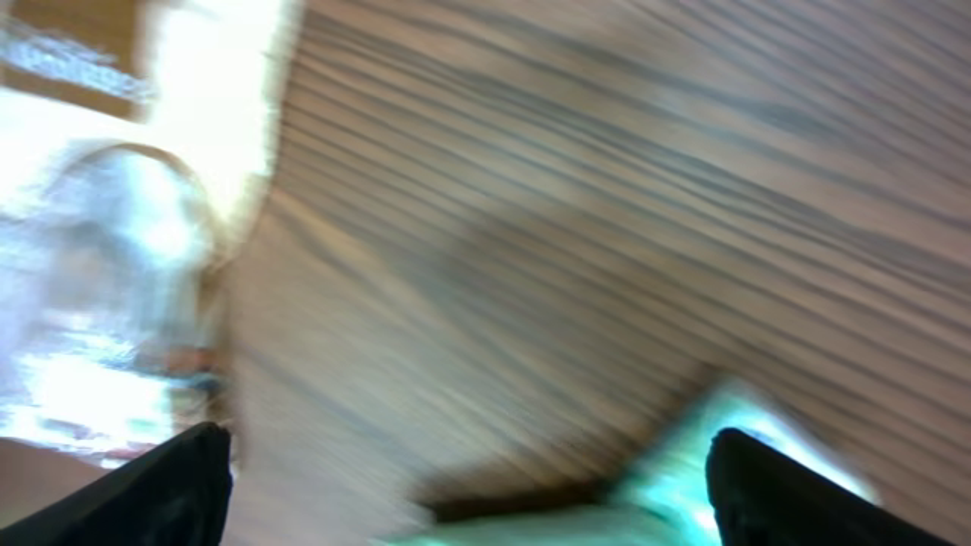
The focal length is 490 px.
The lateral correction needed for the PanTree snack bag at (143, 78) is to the left.
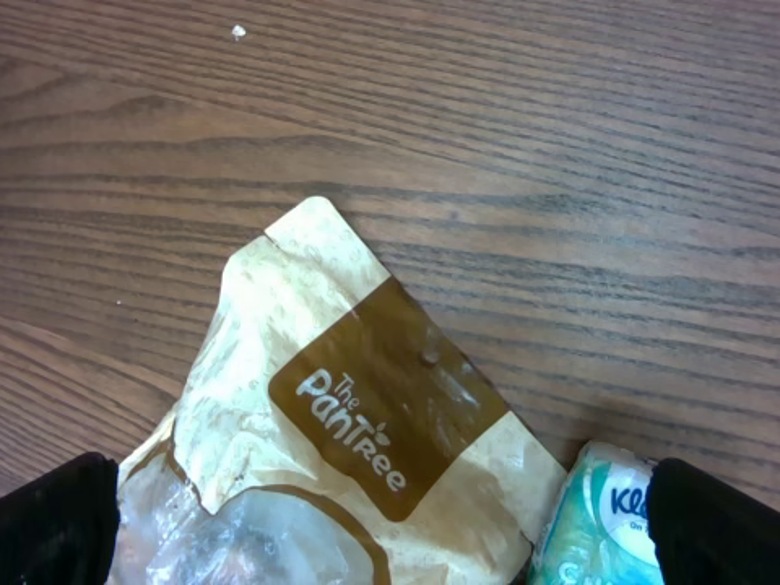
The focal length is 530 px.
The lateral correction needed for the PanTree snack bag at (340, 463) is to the left.
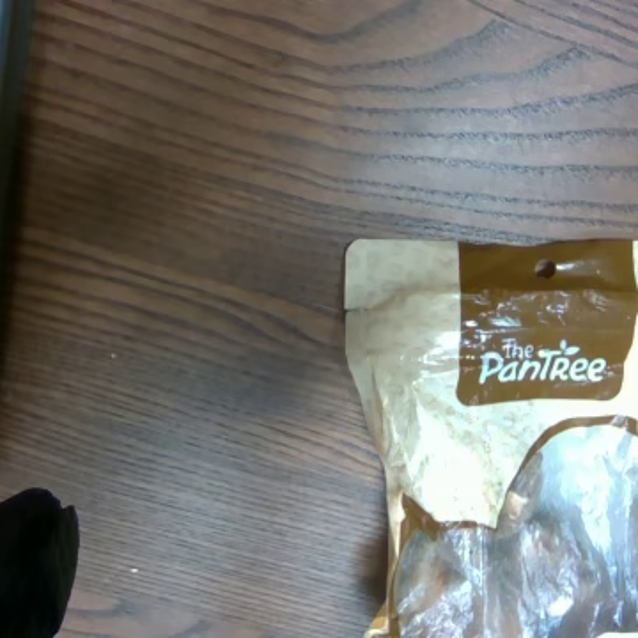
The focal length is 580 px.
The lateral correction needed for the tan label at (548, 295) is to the right.
